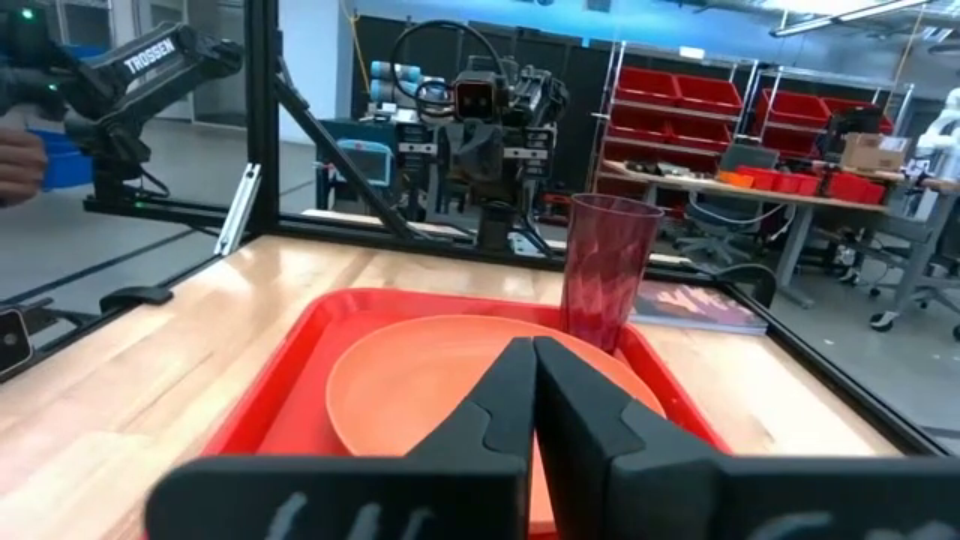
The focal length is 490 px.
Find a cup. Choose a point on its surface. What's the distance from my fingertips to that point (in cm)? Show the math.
Where the fingertips would meet: pixel (529, 354), depth ~ 10.9 cm
Cup: pixel (609, 273), depth ~ 44.7 cm
Forward = object depth - fingertip depth = 44.7 - 10.9 = 33.8 cm
Right of the fingertips ~ 10.7 cm
Down from the fingertips ~ -1.7 cm
Straight-line distance = sqrt(forward**2 + right**2 + down**2) = sqrt(33.8**2 + 10.7**2 + (-1.7)**2) = 35.5 cm
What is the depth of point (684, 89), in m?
3.630
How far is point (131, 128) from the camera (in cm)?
71.3
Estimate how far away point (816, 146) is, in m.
3.507
